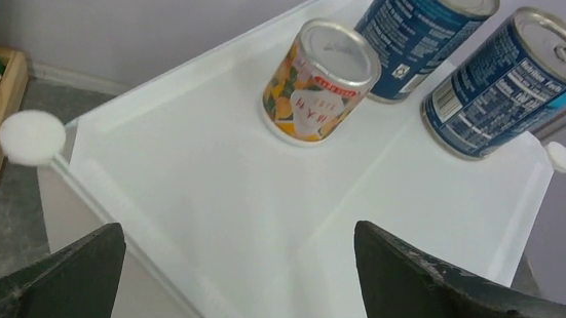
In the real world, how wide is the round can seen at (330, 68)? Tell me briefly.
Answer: Just about 6.1cm.
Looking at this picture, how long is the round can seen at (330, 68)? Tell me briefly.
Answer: Around 9.3cm long.
